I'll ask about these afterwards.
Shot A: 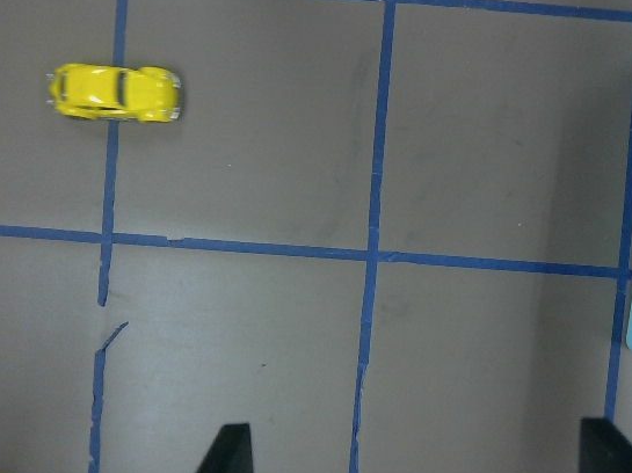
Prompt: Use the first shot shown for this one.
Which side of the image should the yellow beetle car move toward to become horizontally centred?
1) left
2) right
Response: 2) right

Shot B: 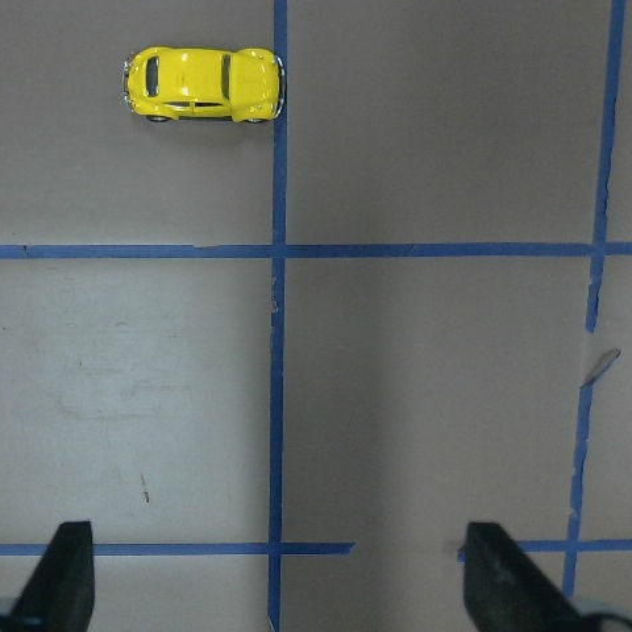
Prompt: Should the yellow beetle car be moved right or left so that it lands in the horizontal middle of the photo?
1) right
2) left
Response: 1) right

